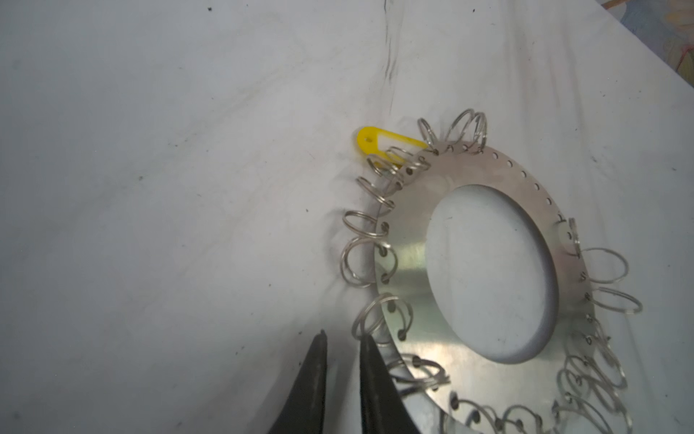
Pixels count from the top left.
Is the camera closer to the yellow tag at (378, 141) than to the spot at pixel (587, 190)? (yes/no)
Yes
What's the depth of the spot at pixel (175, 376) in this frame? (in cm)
8.5 cm
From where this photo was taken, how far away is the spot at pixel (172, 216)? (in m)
0.101 m
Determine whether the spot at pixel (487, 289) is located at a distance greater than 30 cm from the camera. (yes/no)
No
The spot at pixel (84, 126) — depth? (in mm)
103 mm
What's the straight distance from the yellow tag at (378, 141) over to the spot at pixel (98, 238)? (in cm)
13.3 cm
